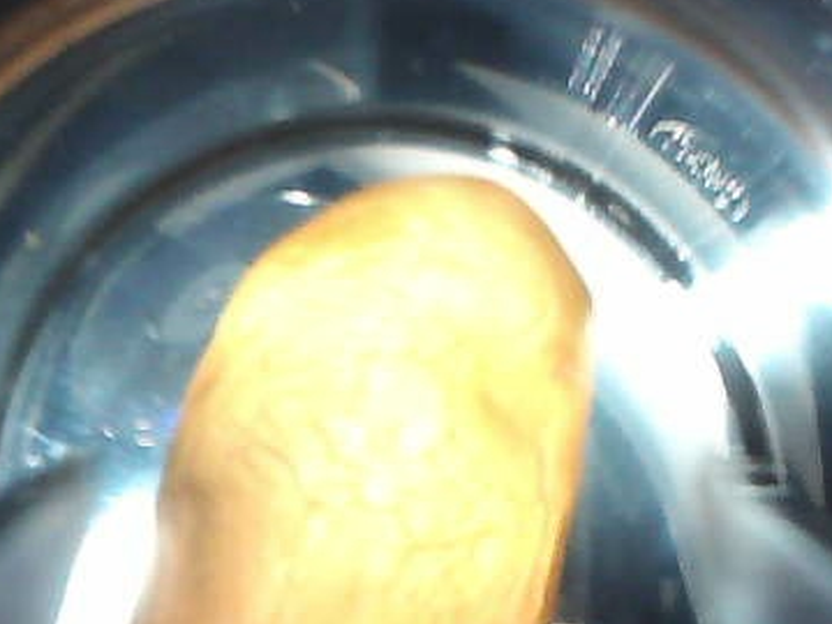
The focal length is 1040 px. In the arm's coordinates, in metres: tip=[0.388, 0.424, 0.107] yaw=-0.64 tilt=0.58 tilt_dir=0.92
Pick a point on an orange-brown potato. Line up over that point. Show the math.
Orange-brown potato: at (382, 442)
Spot straight below the gripper: (398, 477)
Gap right in the picture ~ -0.003 m
Gap up in the picture ~ 0.002 m
Picture right, in the arm's axes = (cos(yaw), sin(yaw)) = (cos(-0.64), sin(-0.64)) = (0.802, -0.597)
Picture up, in the arm's axes = (-sin(yaw), cos(yaw)) = (0.597, 0.802)
Move = gap right * picture right + gap up * picture up = -0.003 * (0.802, -0.597) + 0.002 * (0.597, 0.802) = (-0.001, 0.003) m
New position = tip + move = (0.388, 0.424) + (-0.001, 0.003) = (0.387, 0.427) m
Distance to move = sqrt((-0.001)**2 + 0.003**2) = 0.003 m
Lined up to begin with (within 0.02 m)? 0.003 < 0.02, so yes
